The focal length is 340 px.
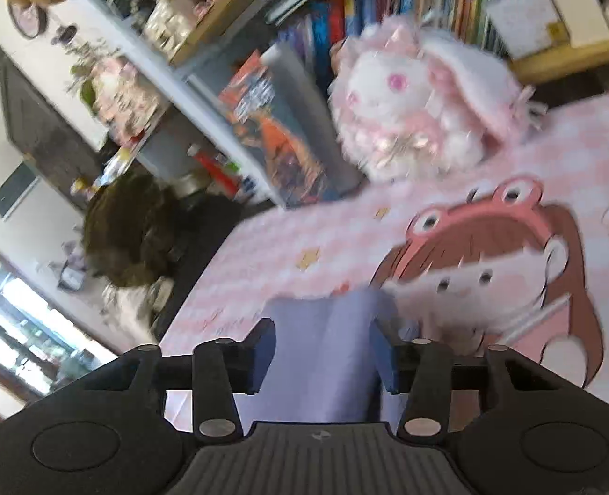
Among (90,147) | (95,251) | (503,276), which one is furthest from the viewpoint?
(90,147)

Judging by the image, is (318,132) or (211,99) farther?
(211,99)

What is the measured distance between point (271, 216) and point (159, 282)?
0.945ft

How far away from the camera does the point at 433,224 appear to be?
1.037 feet

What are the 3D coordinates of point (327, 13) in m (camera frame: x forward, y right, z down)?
(0.405, 0.028, -0.323)

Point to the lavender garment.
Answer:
[325,352]

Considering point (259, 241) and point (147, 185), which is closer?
point (259, 241)

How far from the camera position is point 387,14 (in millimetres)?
363

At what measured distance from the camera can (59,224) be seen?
219.5 cm

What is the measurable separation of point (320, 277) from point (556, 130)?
30.2cm

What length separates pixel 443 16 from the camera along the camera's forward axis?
0.33m

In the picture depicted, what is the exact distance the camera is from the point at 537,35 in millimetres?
278

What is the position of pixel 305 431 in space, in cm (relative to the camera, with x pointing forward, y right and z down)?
(5.6, 0.0, 3.3)

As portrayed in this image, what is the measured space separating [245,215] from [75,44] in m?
0.68

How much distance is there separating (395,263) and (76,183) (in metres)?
2.19

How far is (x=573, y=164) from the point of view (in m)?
0.23

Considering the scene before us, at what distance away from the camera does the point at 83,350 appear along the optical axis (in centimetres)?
309.4

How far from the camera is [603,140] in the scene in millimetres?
211
